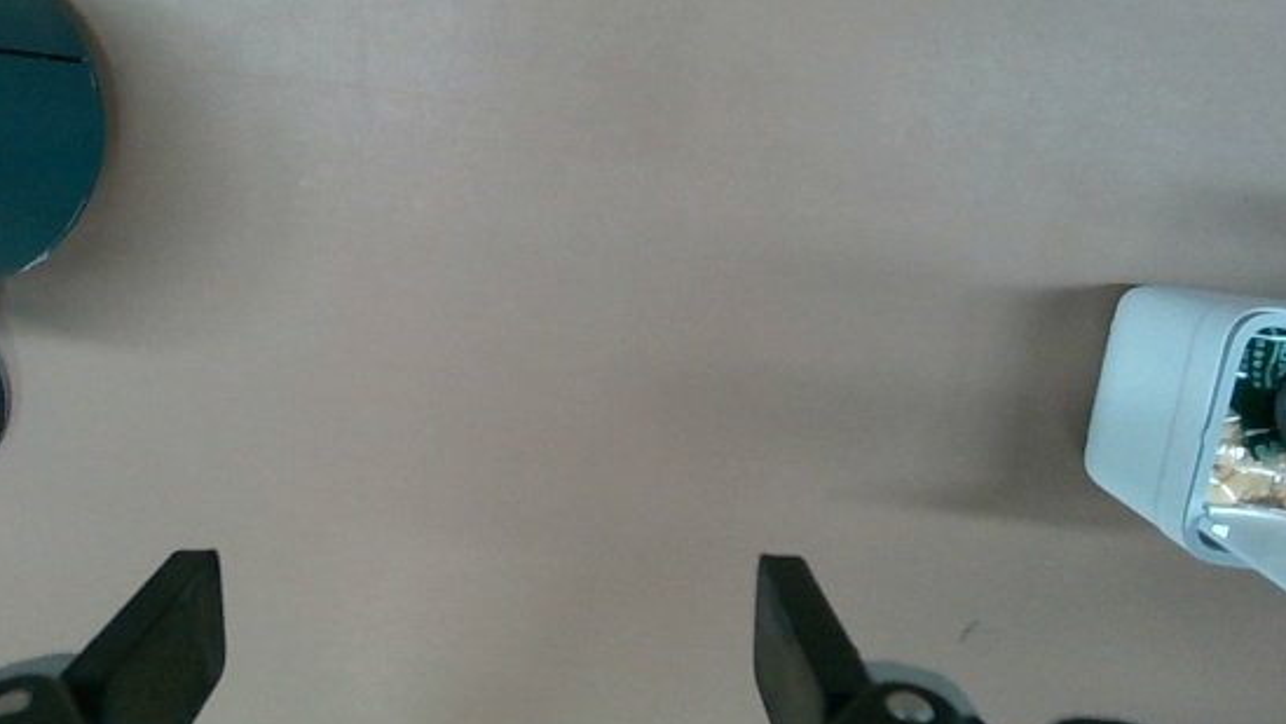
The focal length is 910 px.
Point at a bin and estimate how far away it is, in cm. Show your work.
Position in the image: (1163, 422)
Opposite edges: (1185, 289), (1185, 549)
Apparent size = 549 - 289 = 260 px
True size ≈ 15.6 cm
Distance = focal length * true size / apparent size = 910 * 15.6 / 260 = 54.6 cm
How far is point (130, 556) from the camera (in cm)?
67.2
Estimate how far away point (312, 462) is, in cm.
65.5
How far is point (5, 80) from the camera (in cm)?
50.7
